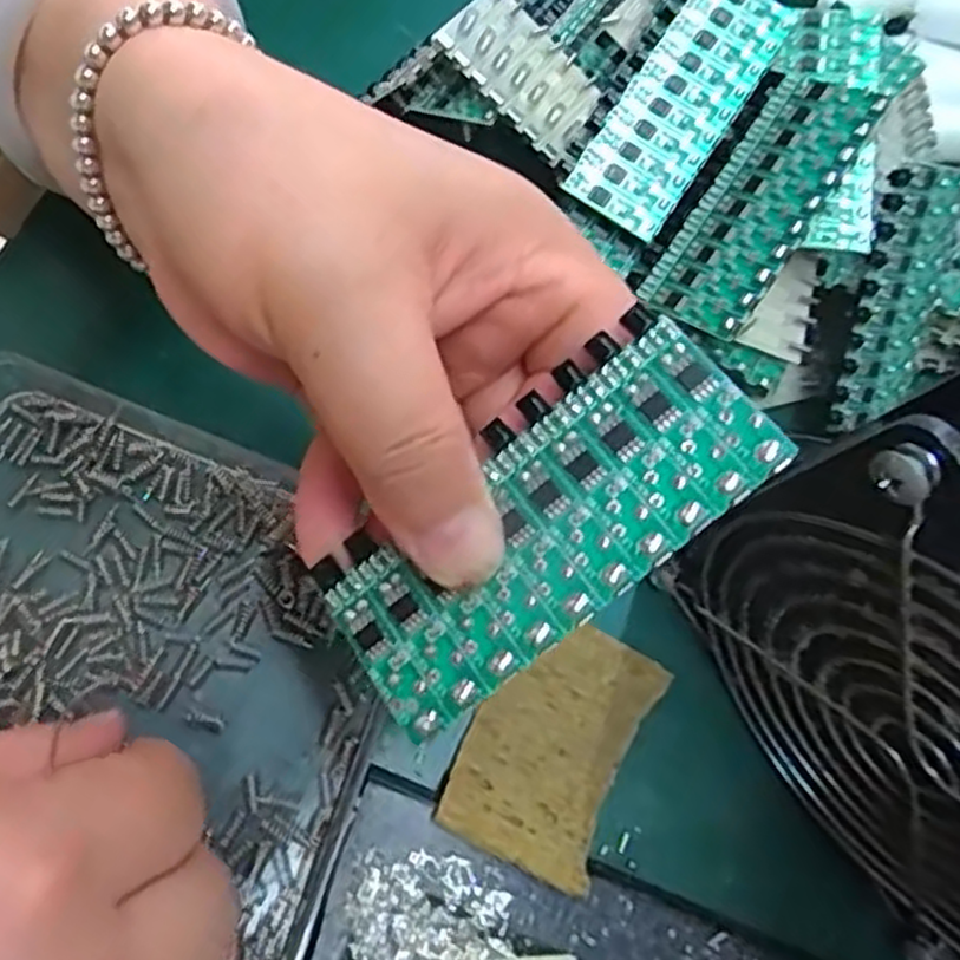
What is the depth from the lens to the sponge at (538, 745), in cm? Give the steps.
Edge pixels: (604, 631), (509, 864)
Real span across the line of sight ≈ 6.3 cm
Span in pixels = √((604 − 509)² + (864 − 631)²) = 252 px
Focal length ≈ 850 px
Distance from the camera = focal length × real span ÷ span in pixels = 850 × 6.3 ÷ 252 = 21.2 cm
